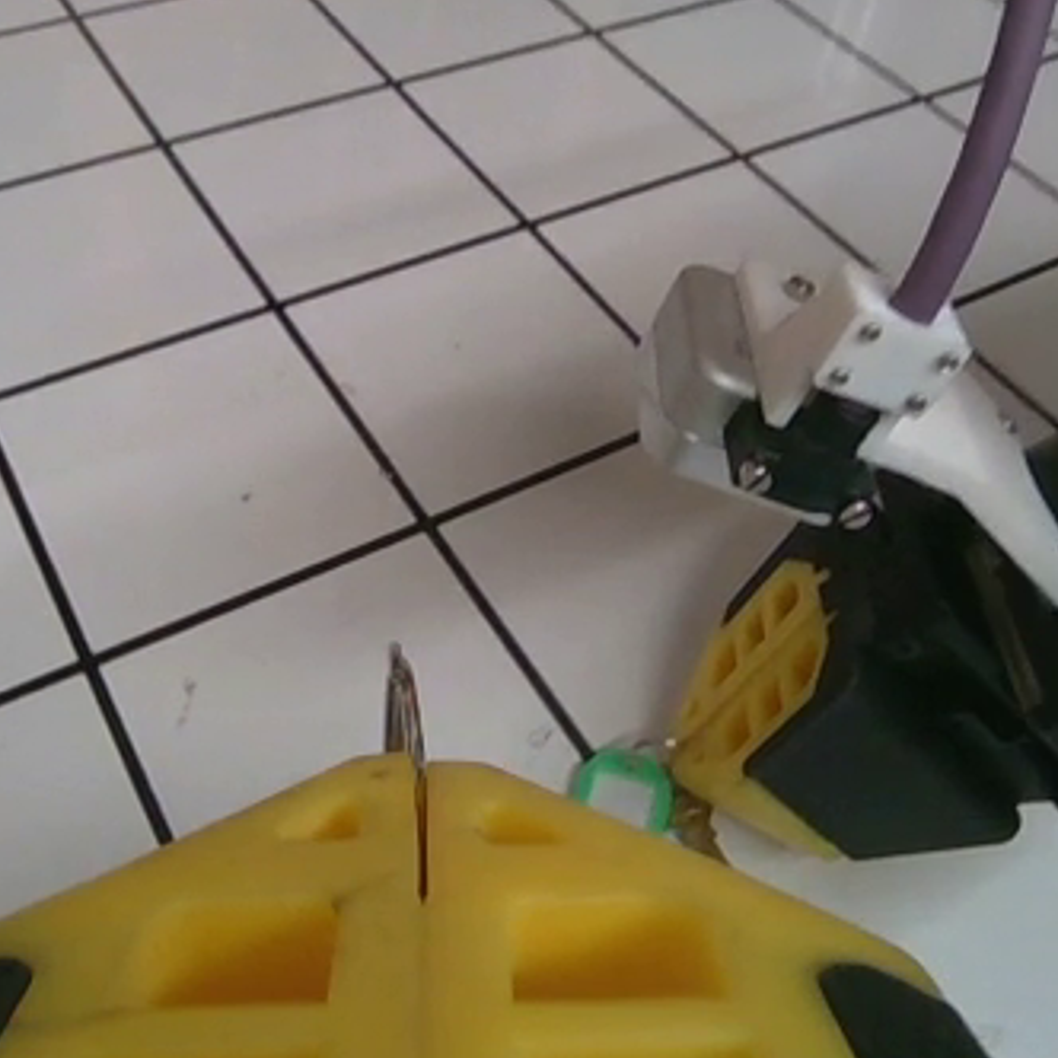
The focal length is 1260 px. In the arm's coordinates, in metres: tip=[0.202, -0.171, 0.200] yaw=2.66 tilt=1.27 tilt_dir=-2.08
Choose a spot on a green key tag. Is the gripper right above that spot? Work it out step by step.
Green key tag: at (616, 782)
Going straight down, the gripper lands: below the picture
Error right in the picture: about 0.065 m
Error up in the picture: about 0.104 m
Picture right, in the arm's axes = (cos(yaw), sin(yaw)) = (cos(2.66), sin(2.66)) = (-0.886, 0.463)
Picture up, in the arm's axes = (-sin(yaw), cos(yaw)) = (-0.463, -0.886)
Move = error right * picture right + error up * picture up = 0.065 * (-0.886, 0.463) + 0.104 * (-0.463, -0.886) = (-0.106, -0.062) m
New position = tip + move = (0.202, -0.171) + (-0.106, -0.062) = (0.096, -0.233) m
Length of the move = sqrt((-0.106)^2 + (-0.062)^2) = 0.123 m
Lined up (within 0.02 m)? 0.123 >= 0.02, so no
